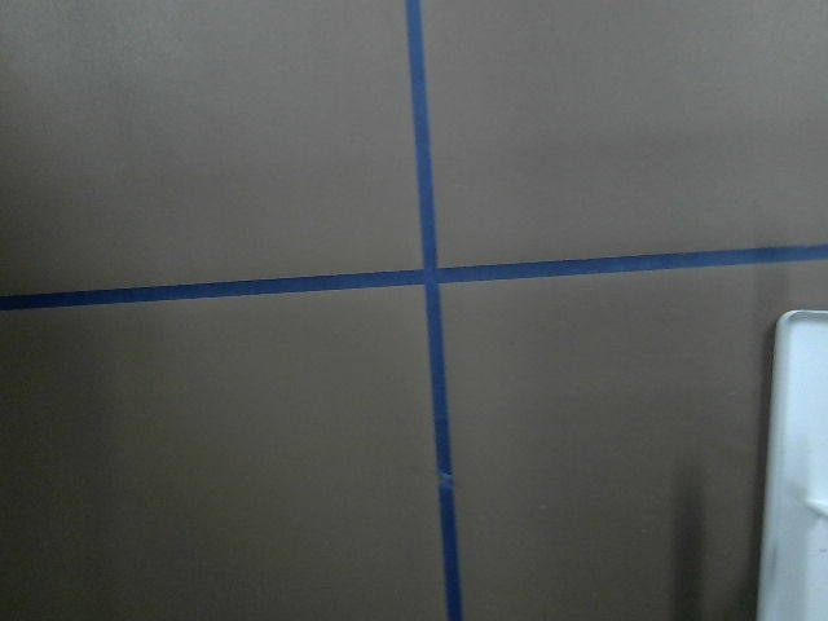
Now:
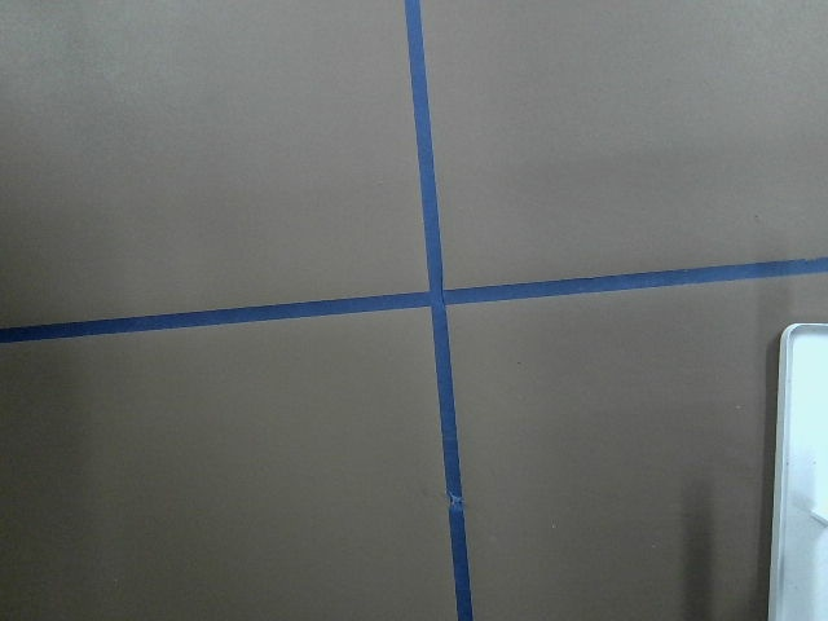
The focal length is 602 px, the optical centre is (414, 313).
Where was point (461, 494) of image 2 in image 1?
[451, 472]
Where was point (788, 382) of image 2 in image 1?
[784, 369]
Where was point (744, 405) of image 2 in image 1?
[738, 391]
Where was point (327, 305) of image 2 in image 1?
[322, 281]
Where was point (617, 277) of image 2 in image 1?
[613, 259]
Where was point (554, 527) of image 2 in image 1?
[542, 508]
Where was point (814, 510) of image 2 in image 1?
[808, 499]
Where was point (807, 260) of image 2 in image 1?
[807, 246]
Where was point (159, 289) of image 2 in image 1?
[157, 261]
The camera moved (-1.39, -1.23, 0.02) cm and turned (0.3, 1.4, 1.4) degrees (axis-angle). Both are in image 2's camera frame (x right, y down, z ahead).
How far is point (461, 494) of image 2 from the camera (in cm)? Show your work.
Same point in image 1: (451, 472)
Lens distortion: small
Corrected for the turn = (451, 472) rotated by (-0.3, -1.4, -1.4) degrees = (440, 474)
Parallax in x = 440 - 461 = -21 px
Pixels from centre = 440 - 414 = 26 px
Depth = (focal length × move right - pixels from centre × move ahead) / parallax = (602 × (-1.39) - 26 × 0.02) / (-21) = (-836.78 - 0.52) / (-21) = -837.3 / (-21) = 39.9 cm
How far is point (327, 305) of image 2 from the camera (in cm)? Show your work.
Same point in image 1: (322, 281)
Lens distortion: small
Corrected for the turn = (322, 281) rotated by (-0.3, -1.4, -1.4) degrees = (306, 286)
Parallax in x = 306 - 327 = -21 px
Pixels from centre = 306 - 414 = -108 px
Depth = (focal length × move right - pixels from centre × move ahead) / parallax = (602 × (-1.39) - (-108) × 0.02) / (-21) = (-836.78 - (-2.16)) / (-21) = -834.62 / (-21) = 39.7 cm
